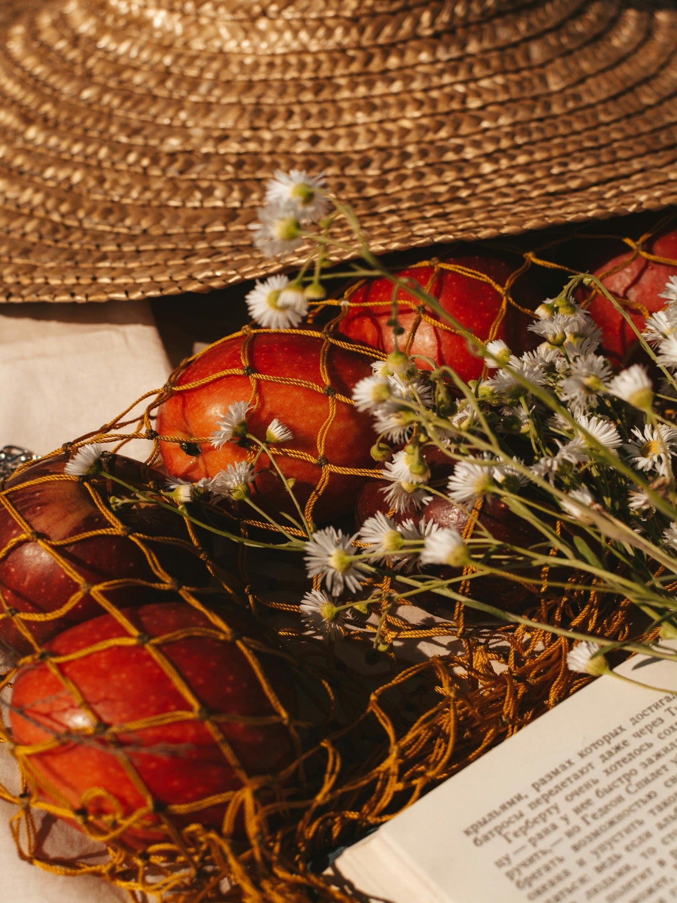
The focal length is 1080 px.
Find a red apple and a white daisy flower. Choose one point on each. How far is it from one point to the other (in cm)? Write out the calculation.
Red apple: at (161, 743), depth ≈ 28.1 cm
White daisy flower: at (334, 560), depth ≈ 28.9 cm
Offset across the image ≈ 6.5 cm
Depth offset = 28.9 − 28.1 = 0.8 cm
Total distance = √(offset across the image² + depth offset²) = √(6.5² + 0.8²) = 6.5 cm
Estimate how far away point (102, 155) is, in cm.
43.1
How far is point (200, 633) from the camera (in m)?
0.300
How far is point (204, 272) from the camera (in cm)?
40.2
